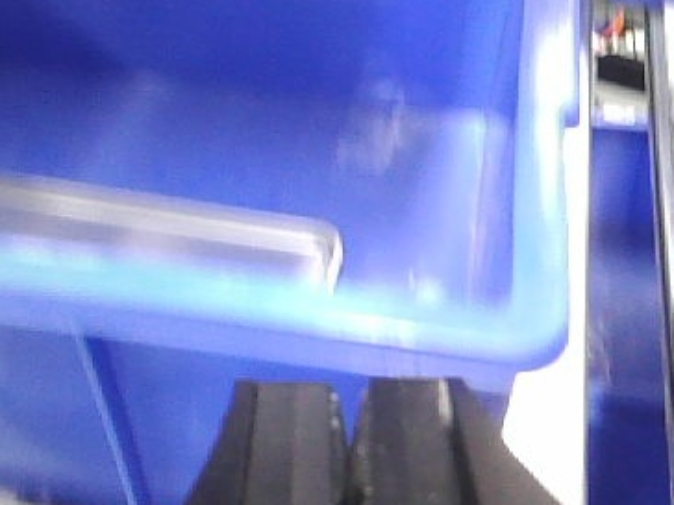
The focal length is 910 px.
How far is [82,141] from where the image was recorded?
22.80 inches

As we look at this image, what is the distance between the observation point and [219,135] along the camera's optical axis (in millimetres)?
582

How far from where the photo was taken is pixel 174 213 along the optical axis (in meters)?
0.515

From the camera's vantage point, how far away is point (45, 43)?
618mm

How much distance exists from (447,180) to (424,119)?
0.059 meters

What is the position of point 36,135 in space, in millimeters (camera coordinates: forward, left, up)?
(584, 193, 75)

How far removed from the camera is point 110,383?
309mm

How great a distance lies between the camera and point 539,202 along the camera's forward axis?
29.1cm

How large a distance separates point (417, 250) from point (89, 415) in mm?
233

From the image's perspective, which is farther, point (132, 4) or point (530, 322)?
point (132, 4)

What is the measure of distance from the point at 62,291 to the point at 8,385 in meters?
0.076

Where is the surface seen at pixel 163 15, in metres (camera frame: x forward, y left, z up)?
(0.585, 0.113, 0.154)

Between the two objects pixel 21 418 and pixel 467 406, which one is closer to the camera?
pixel 467 406

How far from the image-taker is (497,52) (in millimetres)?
559

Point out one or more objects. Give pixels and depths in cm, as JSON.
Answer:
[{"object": "deep blue box", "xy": [524, 115], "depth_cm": 32.9}, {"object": "silver metal tray", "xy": [145, 219], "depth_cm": 51.5}]

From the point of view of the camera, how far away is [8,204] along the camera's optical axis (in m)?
0.528

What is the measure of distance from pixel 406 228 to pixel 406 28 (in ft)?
0.427

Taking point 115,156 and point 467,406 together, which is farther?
point 115,156
